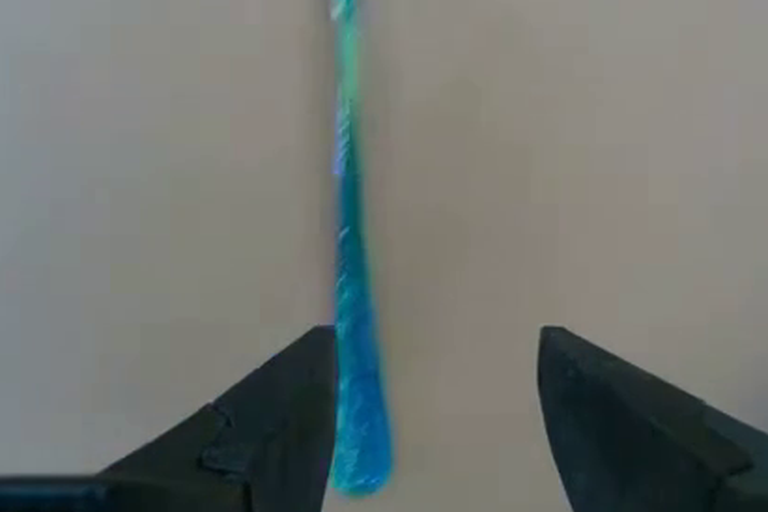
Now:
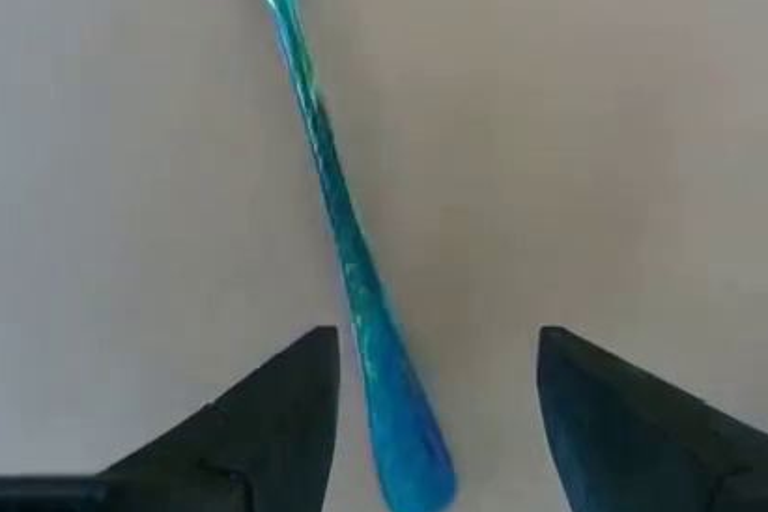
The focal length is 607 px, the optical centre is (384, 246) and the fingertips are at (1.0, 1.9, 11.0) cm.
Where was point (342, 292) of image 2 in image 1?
[332, 295]
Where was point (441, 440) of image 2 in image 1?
[386, 421]
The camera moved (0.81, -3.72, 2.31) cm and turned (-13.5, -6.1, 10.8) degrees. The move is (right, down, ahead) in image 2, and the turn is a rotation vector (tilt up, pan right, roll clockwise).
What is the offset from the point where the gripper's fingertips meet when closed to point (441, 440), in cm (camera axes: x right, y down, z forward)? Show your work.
Same point in image 1: (386, 421)
Lens distortion: small
Without the rotation = (386, 421) rotated by (13.5, 6.1, -10.8) degrees = (468, 266)
Disparity in y = 266 - 440 = -174 px
Pixels from centre = 266 - 246 = 20 px
Depth = (focal length × move down - pixels from centre × move ahead) / disparity = (607 × (-3.72) - 20 × 2.31) / (-174) = (-2258.04 - 46.2) / (-174) = -2304.24 / (-174) = 13.2 cm
Right of the camera = (x - centre x) × depth / focal length = (441 - 384) × 13.2 / 607 = 1.2 cm
Down from the camera = (y - centre y) × depth / focal length = (440 - 246) × 13.2 / 607 = 4.2 cm
Offset = (right, down, depth) - fingertips = (1.2, 4.2, 13.2) - (1.0, 1.9, 11.0) = (0.2, 2.3, 2.2) cm
Between the fingers? no
